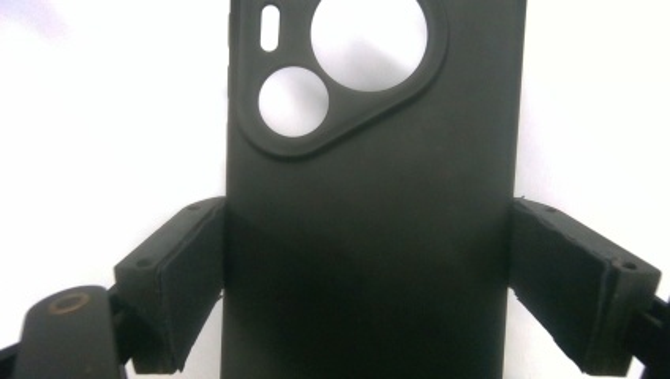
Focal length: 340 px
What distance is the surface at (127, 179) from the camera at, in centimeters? Roughly 14.3 cm.
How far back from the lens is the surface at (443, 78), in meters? Roughly 0.079 m.
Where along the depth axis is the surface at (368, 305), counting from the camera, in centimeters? Roughly 8.0 cm.
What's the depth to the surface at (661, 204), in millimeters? Roughly 136 mm.
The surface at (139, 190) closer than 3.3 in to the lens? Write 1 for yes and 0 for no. 0
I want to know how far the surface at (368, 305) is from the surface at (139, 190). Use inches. Roughly 4.4 in.
